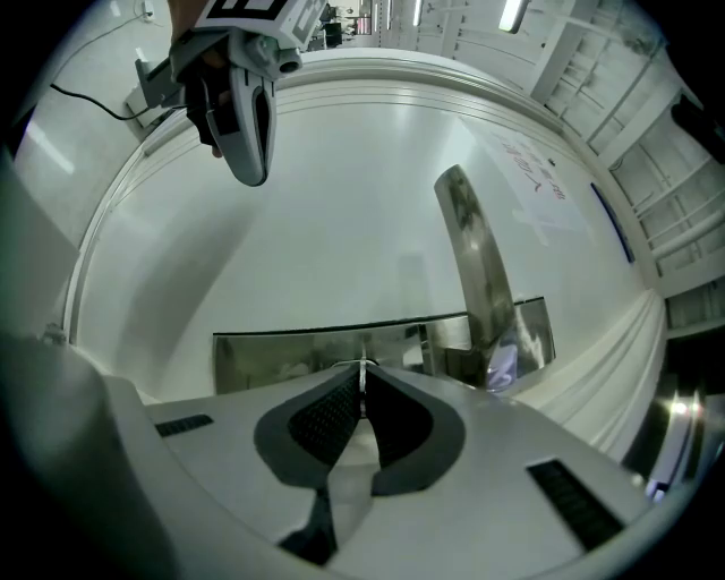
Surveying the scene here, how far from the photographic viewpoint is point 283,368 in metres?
0.120

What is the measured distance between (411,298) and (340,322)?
0.064 m

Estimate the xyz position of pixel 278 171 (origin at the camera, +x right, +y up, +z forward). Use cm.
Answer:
(-11.6, 15.3, 19.0)

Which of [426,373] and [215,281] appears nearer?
[426,373]

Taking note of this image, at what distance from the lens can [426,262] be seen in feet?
0.505

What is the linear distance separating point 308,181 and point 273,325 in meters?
0.167

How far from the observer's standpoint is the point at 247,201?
0.578 feet

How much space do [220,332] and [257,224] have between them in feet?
0.389

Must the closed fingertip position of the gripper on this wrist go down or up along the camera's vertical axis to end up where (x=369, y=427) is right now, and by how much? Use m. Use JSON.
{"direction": "down", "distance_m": 0.058}

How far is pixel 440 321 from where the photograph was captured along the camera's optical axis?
13.3 cm

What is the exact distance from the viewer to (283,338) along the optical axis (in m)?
0.128

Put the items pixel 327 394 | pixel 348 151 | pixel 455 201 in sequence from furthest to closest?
pixel 348 151
pixel 455 201
pixel 327 394

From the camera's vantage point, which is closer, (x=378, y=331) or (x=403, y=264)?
(x=378, y=331)

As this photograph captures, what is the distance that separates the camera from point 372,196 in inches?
6.91

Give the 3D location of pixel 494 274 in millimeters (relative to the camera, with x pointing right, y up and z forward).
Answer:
(66, 6, 75)

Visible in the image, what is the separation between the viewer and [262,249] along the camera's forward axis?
0.514 feet

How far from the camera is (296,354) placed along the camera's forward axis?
123 millimetres

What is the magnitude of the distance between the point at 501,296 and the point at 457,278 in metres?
0.082

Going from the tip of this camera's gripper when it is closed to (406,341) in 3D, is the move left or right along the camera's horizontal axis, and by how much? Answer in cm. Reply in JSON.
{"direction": "right", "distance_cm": 3.9}

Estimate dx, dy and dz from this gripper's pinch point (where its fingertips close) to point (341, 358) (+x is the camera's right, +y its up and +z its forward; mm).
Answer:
(-10, -2, 15)

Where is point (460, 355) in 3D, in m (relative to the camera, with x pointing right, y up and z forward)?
(0.063, -0.046, 0.099)

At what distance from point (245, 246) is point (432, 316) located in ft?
0.647

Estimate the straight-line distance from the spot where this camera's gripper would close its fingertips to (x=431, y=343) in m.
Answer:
0.062

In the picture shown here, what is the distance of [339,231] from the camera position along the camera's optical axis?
0.162 meters

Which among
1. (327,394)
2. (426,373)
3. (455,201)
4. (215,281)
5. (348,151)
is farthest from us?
(348,151)

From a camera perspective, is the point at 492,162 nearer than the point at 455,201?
No

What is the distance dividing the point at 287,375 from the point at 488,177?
1.123ft
